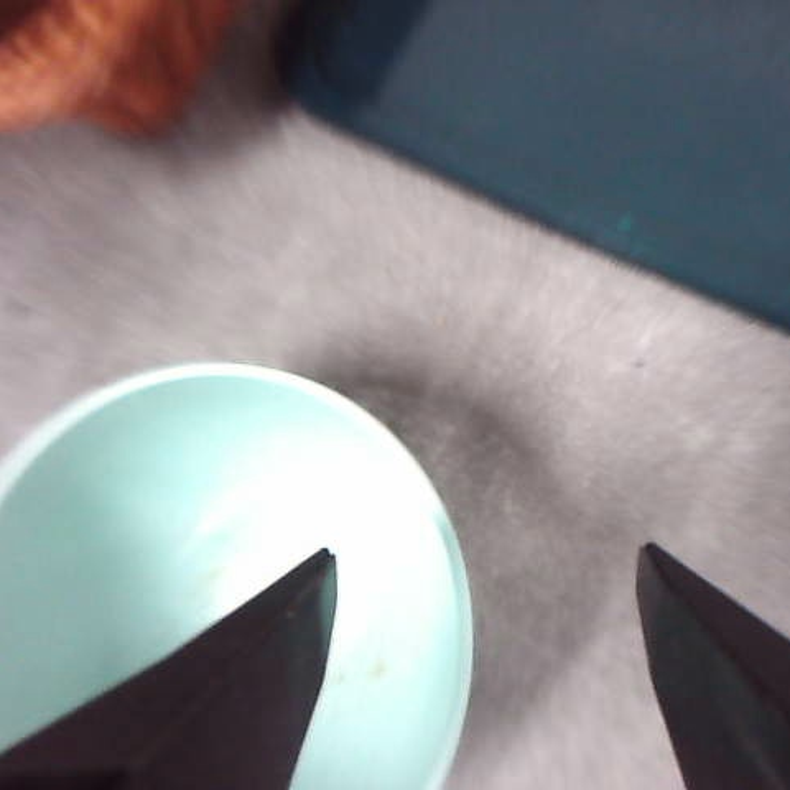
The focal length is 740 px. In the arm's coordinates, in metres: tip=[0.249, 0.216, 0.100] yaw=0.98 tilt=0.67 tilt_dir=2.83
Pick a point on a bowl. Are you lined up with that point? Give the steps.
Bowl: at (185, 484)
Where the gripper would land if it went straight down: (549, 583)
Gap right in the image ≈ -0.095 m
Gap up in the image ≈ 0.024 m
Image right, in the arm's axes = (cos(yaw), sin(yaw)) = (cos(0.98), sin(0.98)) = (0.557, 0.830)
Image up, in the arm's axes = (-sin(yaw), cos(yaw)) = (-0.830, 0.557)
Move = gap right × image right + gap up × image up = -0.095 × (0.557, 0.830) + 0.024 × (-0.830, 0.557) = (-0.073, -0.065) m
New position = tip + move = (0.249, 0.216) + (-0.073, -0.065) = (0.176, 0.151) m
Distance to move = √((-0.073)² + (-0.065)²) = 0.098 m
Lined up (within 0.02 m)? 0.098 ≥ 0.02, so no
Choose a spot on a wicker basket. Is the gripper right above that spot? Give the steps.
Wicker basket: at (119, 65)
Where the gripper would land if it went straight down: (549, 583)
Gap right in the image ≈ -0.107 m
Gap up in the image ≈ 0.131 m
Image right, in the arm's axes = (cos(yaw), sin(yaw)) = (cos(0.98), sin(0.98)) = (0.557, 0.830)
Image up, in the arm's axes = (-sin(yaw), cos(yaw)) = (-0.830, 0.557)
Move = gap right × image right + gap up × image up = -0.107 × (0.557, 0.830) + 0.131 × (-0.830, 0.557) = (-0.168, -0.016) m
New position = tip + move = (0.249, 0.216) + (-0.168, -0.016) = (0.081, 0.200) m
Distance to move = √((-0.168)² + (-0.016)²) = 0.169 m
Lined up (within 0.02 m)? 0.169 ≥ 0.02, so no
